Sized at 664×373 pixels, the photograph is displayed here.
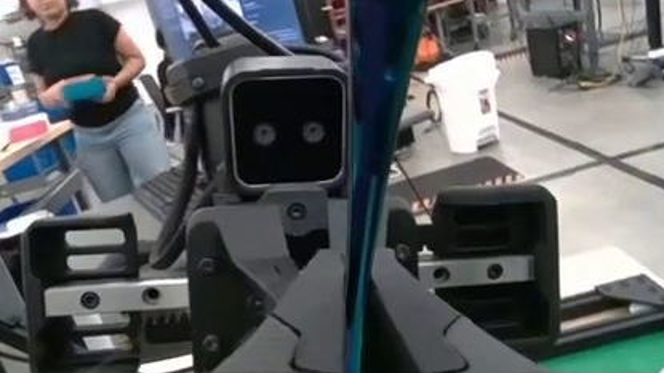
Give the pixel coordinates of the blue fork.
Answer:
(378, 85)

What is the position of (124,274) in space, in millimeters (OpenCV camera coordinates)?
(-75, 32, 183)

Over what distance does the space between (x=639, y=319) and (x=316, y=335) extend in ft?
2.036

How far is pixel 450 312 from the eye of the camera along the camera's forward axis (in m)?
0.077

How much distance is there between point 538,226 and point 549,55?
536.2cm

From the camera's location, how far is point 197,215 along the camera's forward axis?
0.165 m

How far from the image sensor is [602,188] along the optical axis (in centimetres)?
286.7

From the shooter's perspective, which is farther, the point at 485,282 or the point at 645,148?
the point at 645,148

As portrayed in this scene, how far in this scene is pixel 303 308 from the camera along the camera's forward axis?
0.254 ft

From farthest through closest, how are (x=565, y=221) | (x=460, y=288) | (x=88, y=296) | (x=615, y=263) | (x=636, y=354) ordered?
(x=565, y=221) > (x=615, y=263) > (x=636, y=354) > (x=460, y=288) > (x=88, y=296)

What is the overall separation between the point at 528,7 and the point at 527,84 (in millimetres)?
921

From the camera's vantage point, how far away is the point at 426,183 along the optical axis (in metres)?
3.467

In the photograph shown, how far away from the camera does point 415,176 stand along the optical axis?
3611mm

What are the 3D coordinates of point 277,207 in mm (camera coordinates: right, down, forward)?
(-18, 7, 168)

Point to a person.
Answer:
[87, 71]

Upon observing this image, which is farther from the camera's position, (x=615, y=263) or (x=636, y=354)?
(x=615, y=263)

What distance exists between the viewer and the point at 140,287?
0.175 metres

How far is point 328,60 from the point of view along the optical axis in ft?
0.674

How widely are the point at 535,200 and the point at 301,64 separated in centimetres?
10.0
